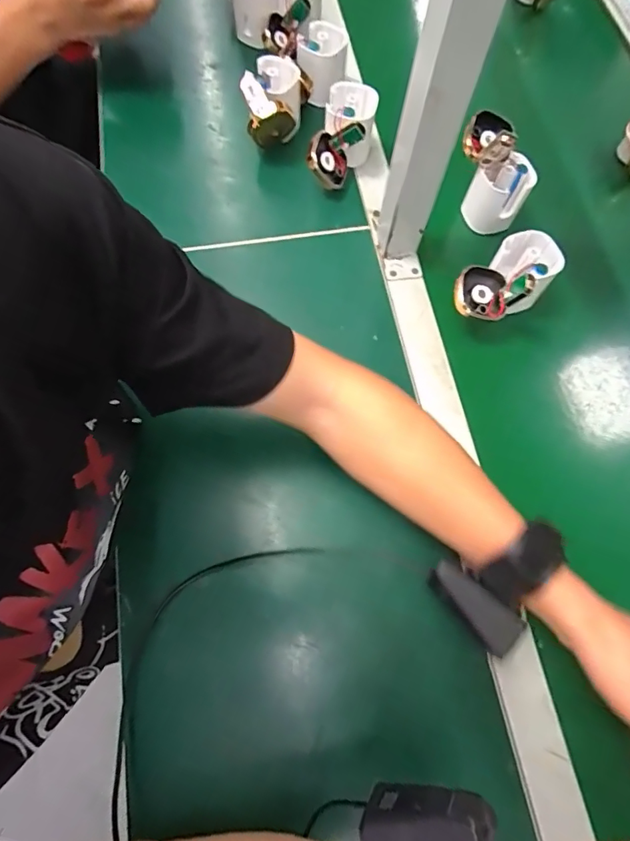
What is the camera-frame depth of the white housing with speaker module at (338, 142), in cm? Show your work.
Opposite edges: (361, 83), (326, 189)
Real size across the line of sight ≈ 12.8 cm
Apparent size = √((361 - 326)² + (189 - 83)²) = 112 px
Focal length ≈ 460 px
Distance from the camera = focal length · real size / apparent size = 460 · 12.8 / 112 = 52.6 cm
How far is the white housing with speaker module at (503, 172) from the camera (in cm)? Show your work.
Opposite edges: (493, 112), (489, 235)
Real size across the line of sight ≈ 13.2 cm
Apparent size = √((493 - 489)² + (235 - 112)²) = 123 px
Distance from the camera = focal length · real size / apparent size = 460 · 13.2 / 123 = 49.4 cm
